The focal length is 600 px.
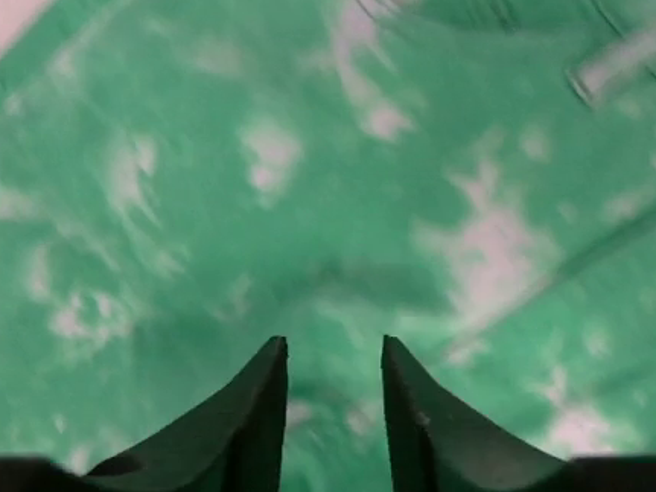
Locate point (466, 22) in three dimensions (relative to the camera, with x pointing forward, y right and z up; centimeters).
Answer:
(21.9, 5.1, 8.2)

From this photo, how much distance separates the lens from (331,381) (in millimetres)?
219

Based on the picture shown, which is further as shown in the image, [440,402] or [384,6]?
[384,6]

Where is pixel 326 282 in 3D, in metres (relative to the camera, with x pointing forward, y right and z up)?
(0.227, -0.001, -0.014)

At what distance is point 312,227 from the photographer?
0.230m

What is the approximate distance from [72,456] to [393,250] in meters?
0.163

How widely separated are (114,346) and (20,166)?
8.7cm

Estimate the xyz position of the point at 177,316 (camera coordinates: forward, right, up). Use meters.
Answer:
(0.248, -0.063, -0.029)

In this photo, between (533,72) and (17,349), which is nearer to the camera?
(533,72)

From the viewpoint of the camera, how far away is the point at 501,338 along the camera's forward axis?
215mm

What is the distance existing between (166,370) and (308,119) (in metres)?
0.114

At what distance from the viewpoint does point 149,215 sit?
0.245 meters

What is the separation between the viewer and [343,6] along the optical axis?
0.231m

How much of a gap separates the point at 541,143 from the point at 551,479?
191 millimetres

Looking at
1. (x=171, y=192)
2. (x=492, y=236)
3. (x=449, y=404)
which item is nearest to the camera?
(x=449, y=404)

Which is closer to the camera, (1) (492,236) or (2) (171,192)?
(1) (492,236)

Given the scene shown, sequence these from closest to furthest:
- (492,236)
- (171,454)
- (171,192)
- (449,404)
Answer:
(171,454)
(449,404)
(492,236)
(171,192)

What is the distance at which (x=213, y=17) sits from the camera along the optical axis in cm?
23.8

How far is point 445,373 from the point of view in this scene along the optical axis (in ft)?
0.720

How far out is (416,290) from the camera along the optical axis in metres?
0.214

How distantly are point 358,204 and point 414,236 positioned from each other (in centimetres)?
2.5

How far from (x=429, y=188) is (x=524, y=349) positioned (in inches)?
2.69

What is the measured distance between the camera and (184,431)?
0.088m
